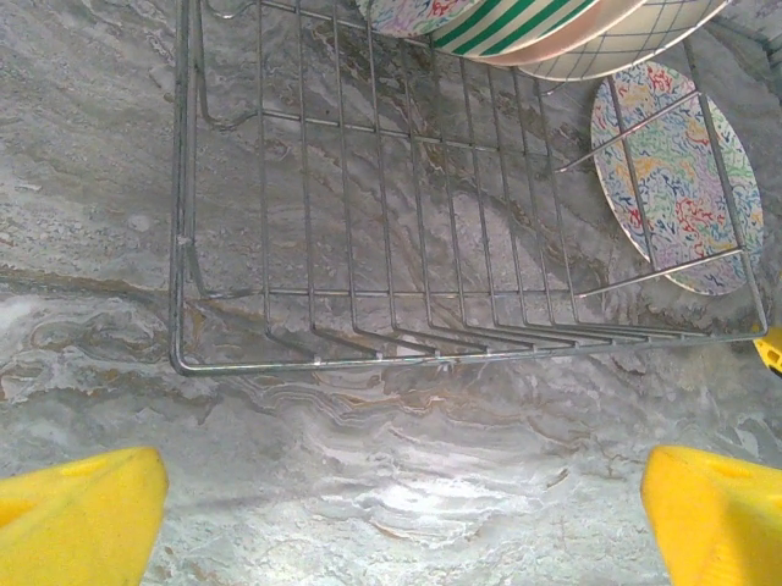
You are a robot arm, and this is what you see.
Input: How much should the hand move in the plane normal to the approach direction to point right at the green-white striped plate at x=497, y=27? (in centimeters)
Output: right by 6.2 / up by 9.5
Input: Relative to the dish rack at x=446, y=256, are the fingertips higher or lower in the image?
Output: lower
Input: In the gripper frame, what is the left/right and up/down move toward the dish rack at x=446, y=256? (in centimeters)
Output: right by 3.2 / down by 5.5
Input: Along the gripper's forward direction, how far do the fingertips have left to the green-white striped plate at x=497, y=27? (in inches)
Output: 11.5
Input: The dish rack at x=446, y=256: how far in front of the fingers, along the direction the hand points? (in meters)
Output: 0.259
